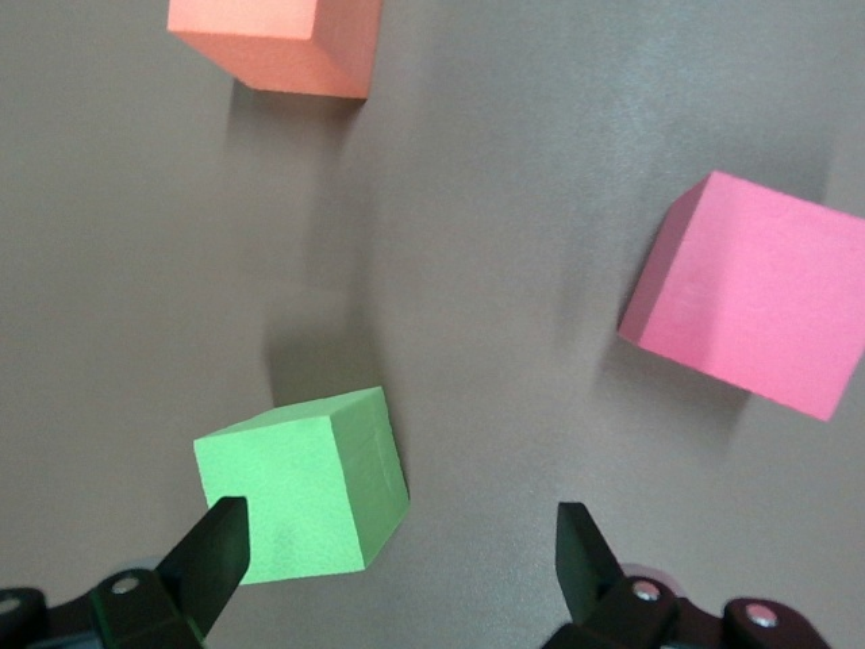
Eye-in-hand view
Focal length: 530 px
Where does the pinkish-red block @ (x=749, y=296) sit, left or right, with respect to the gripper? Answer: right
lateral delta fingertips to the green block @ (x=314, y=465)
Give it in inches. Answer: left 1.4in
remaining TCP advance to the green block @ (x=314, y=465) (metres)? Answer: 0.032m
